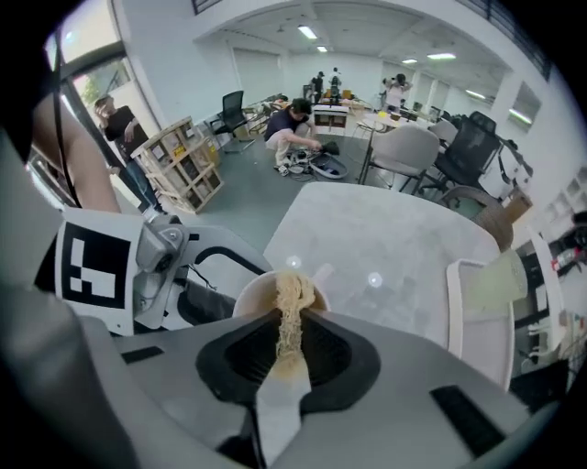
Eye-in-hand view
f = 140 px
Would pixel (268, 286) be farther from the viewpoint than pixel (364, 278)? no
depth of pixel (375, 123)
Use cm. A rough figure will do. Just the number. 96
How far back from the lens is pixel (315, 314)? Use cm. A rough figure will do. Just the number. 9
Can you tell how far pixel (279, 303) is from the camera? Use cm. A rough figure will do. Just the number. 11
So how far is pixel (268, 286) from pixel (375, 123)? Use cm. A rough figure will do. Just the number. 162
Report the point-to-point distance between pixel (364, 278) and pixel (279, 303). Use cm. A rough figure will do. Just the number. 15
What distance is there between pixel (315, 314) and pixel (303, 125)? Use cm. A rough figure will do. Just the number. 184
How far back from the lens is pixel (303, 125)? Use cm. A rough figure will do. Just the number. 132
